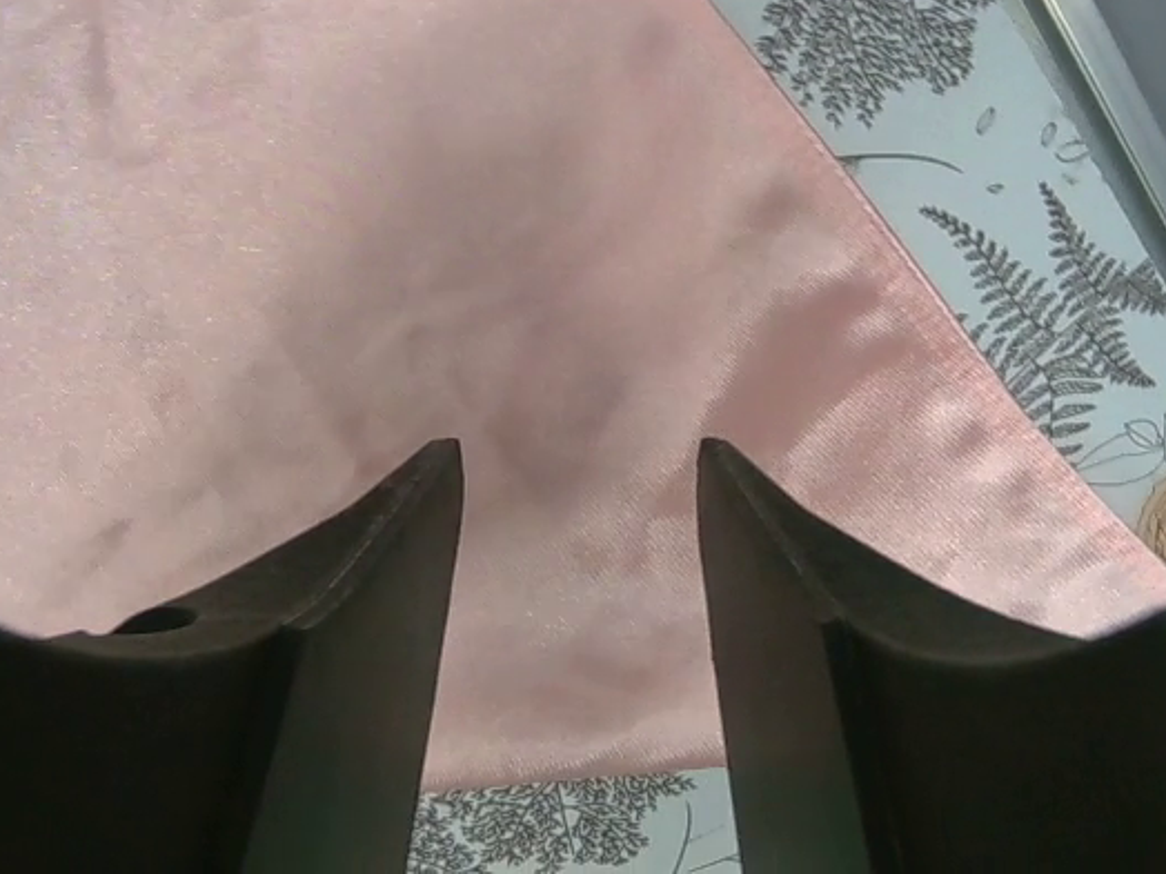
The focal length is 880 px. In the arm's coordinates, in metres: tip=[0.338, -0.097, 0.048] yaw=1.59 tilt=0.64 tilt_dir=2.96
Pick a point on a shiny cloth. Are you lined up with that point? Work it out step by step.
Shiny cloth: pixel (314, 138)
Going straight down, the gripper lands at: (554, 400)
Error right in the picture ≈ -0.044 m
Error up in the picture ≈ 0.054 m
Picture right, in the arm's axes = (cos(yaw), sin(yaw)) = (cos(1.59), sin(1.59)) = (-0.019, 1.000)
Picture up, in the arm's axes = (-sin(yaw), cos(yaw)) = (-1.000, -0.019)
Move = error right × picture right + error up × picture up = -0.044 × (-0.019, 1.000) + 0.054 × (-1.000, -0.019) = (-0.053, -0.045) m
Target = tip + move = (0.338, -0.097) + (-0.053, -0.045) = (0.285, -0.142) m
Length of the move = √((-0.053)² + (-0.045)²) = 0.070 m
Lined up (within 0.02 m)? 0.070 ≥ 0.02, so no
